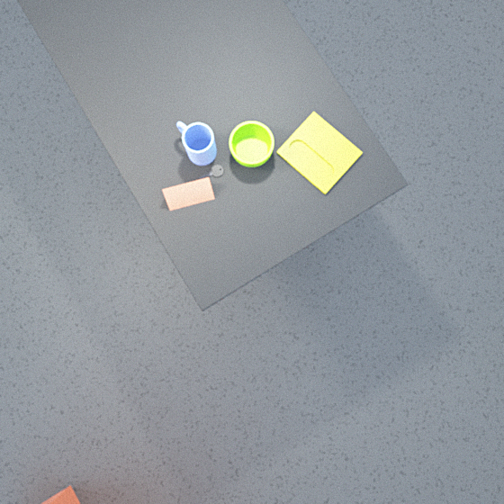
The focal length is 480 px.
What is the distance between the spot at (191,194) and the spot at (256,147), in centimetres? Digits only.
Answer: 20
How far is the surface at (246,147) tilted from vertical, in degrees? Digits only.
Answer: 90
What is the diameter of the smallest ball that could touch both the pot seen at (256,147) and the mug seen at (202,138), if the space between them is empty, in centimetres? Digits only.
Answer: 3
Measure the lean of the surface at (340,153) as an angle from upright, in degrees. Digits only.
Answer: 90
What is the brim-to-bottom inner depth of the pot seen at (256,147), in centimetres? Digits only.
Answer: 5
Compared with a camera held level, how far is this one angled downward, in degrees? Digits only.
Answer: 82
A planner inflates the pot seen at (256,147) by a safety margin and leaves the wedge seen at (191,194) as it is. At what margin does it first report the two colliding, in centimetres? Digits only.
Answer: 8
